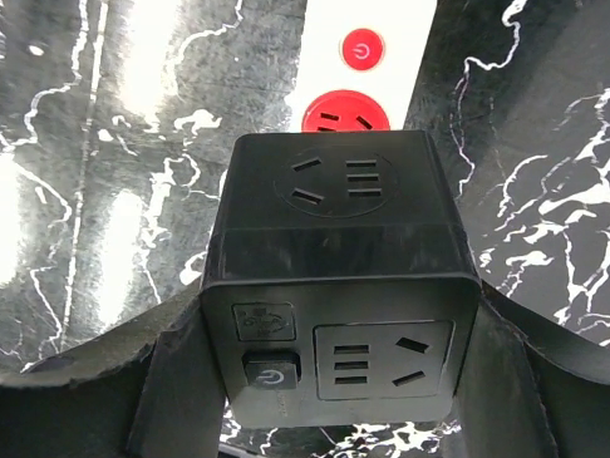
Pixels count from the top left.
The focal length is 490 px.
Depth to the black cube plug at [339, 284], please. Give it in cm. Estimated at 10 cm.
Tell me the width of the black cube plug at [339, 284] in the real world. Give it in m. My estimate is 0.06 m.
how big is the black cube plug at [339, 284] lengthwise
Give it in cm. It measures roughly 8 cm.
